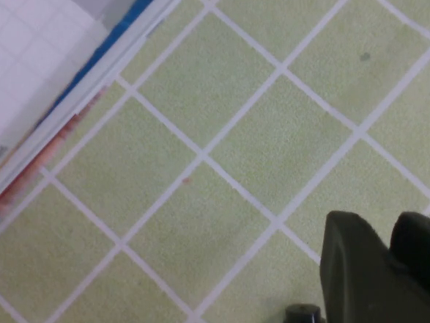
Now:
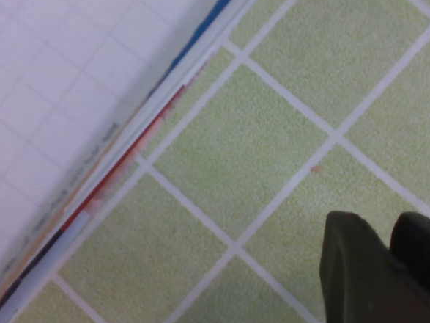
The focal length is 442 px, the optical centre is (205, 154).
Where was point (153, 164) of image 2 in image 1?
[56, 176]
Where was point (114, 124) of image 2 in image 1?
[2, 147]
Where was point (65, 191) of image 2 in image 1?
out of view
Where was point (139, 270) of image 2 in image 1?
[41, 263]
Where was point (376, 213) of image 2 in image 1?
[231, 216]
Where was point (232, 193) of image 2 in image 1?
[120, 200]
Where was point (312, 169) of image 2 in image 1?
[183, 181]
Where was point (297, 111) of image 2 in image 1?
[173, 135]
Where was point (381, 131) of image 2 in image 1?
[236, 151]
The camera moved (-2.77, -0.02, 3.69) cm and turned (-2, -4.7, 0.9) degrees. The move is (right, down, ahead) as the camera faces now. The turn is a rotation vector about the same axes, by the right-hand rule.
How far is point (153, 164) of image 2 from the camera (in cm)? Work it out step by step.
Same point in image 1: (56, 176)
Lens distortion: small
With the camera's turn undone = (56, 176) rotated by (2, 4.7, -0.9) degrees = (96, 162)
Parallax in x = 96 - 153 = -57 px
Pixels from centre = 96 - 205 = -109 px
Depth = (focal length · move right - pixels from centre · move ahead) / parallax = (442 · (-2.77) - (-109) · 3.69) / (-57) = (-1224.34 - (-402.21)) / (-57) = -822.13 / (-57) = 14.4 cm
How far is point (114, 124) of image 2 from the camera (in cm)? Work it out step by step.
Same point in image 1: (2, 147)
Lens distortion: small
With the camera's turn undone = (2, 147) rotated by (2, 4.7, -0.9) degrees = (44, 135)
Parallax in x = 44 - 114 = -70 px
Pixels from centre = 44 - 205 = -161 px
Depth = (focal length · move right - pixels from centre · move ahead) / parallax = (442 · (-2.77) - (-161) · 3.69) / (-70) = (-1224.34 - (-594.09)) / (-70) = -630.25 / (-70) = 9.0 cm
